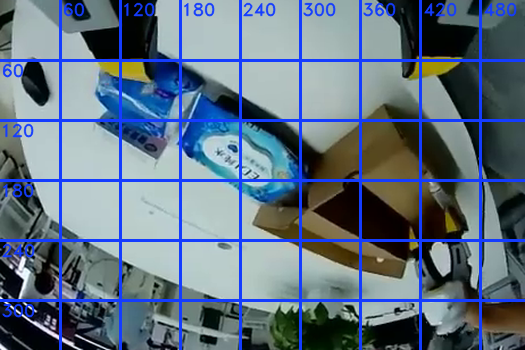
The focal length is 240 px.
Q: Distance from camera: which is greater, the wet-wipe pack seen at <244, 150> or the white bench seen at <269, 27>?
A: the wet-wipe pack
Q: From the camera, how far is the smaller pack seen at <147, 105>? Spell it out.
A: twenty-five centimetres
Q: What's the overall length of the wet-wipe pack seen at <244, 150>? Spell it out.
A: nineteen centimetres
